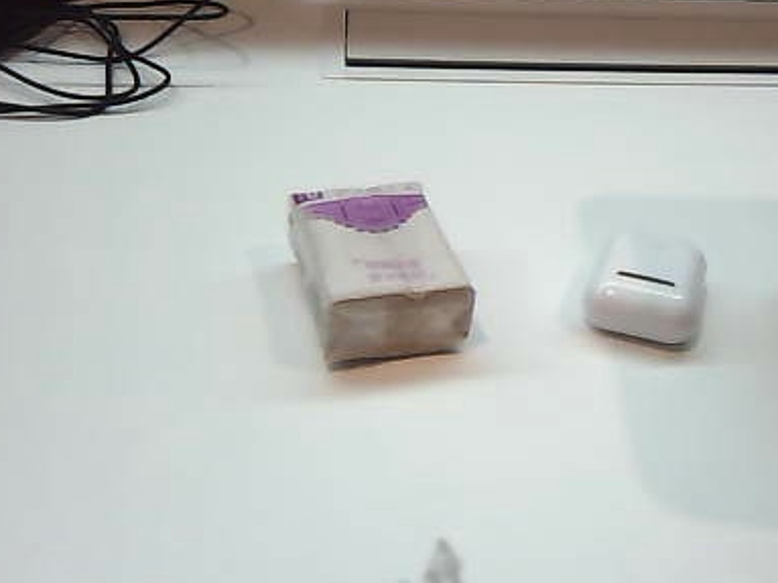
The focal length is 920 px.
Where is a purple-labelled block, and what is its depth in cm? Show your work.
Pixel: (376, 271)
Edge pixels: (302, 281), (460, 261)
Size in pixels = sqrt((460 - 302)^2 + (281 - 261)^2) = 159 px
Physical size: about 5.6 cm
Distance from the camera = focal length * physical size / size in pixels = 920 * 5.6 / 159 = 32.4 cm
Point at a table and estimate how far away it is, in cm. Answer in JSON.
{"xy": [90, 449], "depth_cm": 28.3}
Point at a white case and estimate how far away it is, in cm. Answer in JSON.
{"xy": [649, 287], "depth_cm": 33.3}
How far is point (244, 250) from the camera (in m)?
0.375
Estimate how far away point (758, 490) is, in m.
0.287
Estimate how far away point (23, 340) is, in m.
0.323
